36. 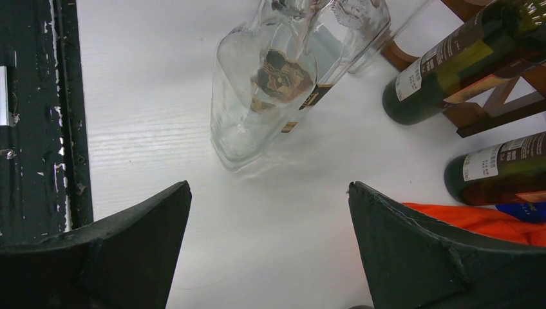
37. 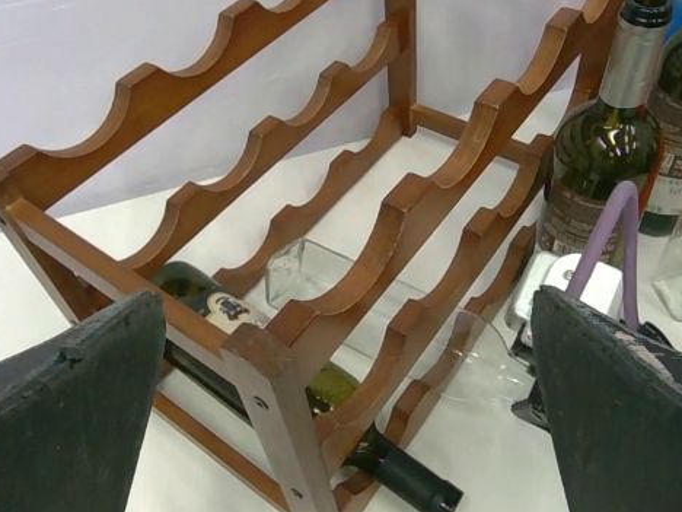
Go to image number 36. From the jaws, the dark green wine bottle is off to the right as seen in the photo.
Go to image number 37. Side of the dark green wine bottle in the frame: right.
